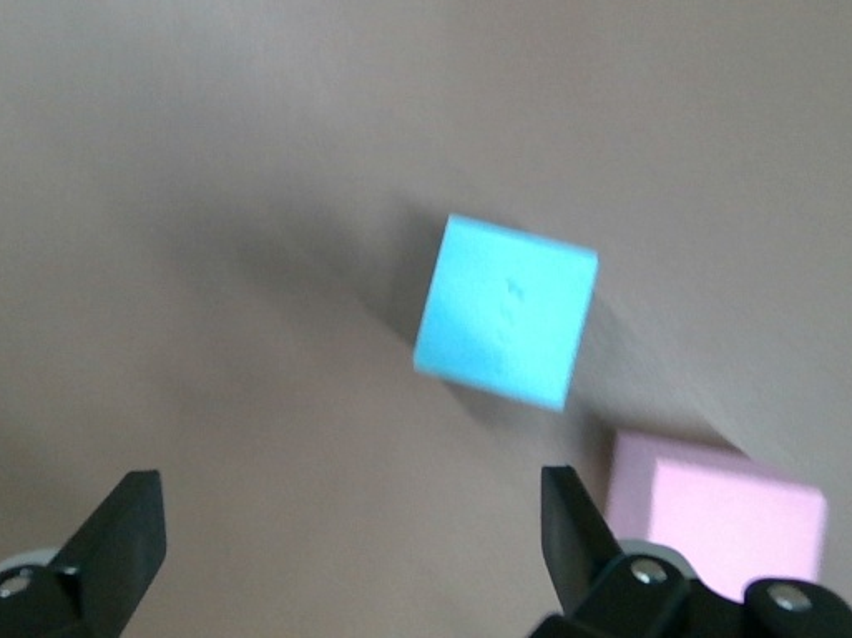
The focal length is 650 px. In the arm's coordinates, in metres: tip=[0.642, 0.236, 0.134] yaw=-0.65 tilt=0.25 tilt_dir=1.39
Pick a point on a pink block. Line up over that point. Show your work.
Pink block: at (741, 520)
Spot straight below the gripper: (405, 401)
Gap right in the picture ~ 0.126 m
Gap up in the picture ~ -0.036 m
Picture right, in the arm's axes = (cos(yaw), sin(yaw)) = (cos(-0.65), sin(-0.65)) = (0.796, -0.605)
Picture up, in the arm's axes = (-sin(yaw), cos(yaw)) = (0.605, 0.796)
Move = gap right * picture right + gap up * picture up = 0.126 * (0.796, -0.605) + (-0.036) * (0.605, 0.796) = (0.079, -0.105) m
Goal = tip + move = (0.642, 0.236) + (0.079, -0.105) = (0.721, 0.131) m
Distance to move = sqrt(0.079**2 + (-0.105)**2) = 0.131 m
Lined up to begin with (within 0.02 m)? 0.131 >= 0.02, so no
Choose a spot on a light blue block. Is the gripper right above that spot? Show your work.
Light blue block: at (509, 301)
Spot straight below the gripper: (405, 401)
Gap right in the picture ~ 0.045 m
Gap up in the picture ~ 0.044 m
Picture right, in the arm's axes = (cos(yaw), sin(yaw)) = (cos(-0.65), sin(-0.65)) = (0.796, -0.605)
Picture up, in the arm's axes = (-sin(yaw), cos(yaw)) = (0.605, 0.796)
Move = gap right * picture right + gap up * picture up = 0.045 * (0.796, -0.605) + 0.044 * (0.605, 0.796) = (0.062, 0.008) m
Goal = tip + move = (0.642, 0.236) + (0.062, 0.008) = (0.704, 0.244) m
Distance to move = sqrt(0.062**2 + 0.008**2) = 0.063 m
Lined up (within 0.02 m)? 0.063 >= 0.02, so no
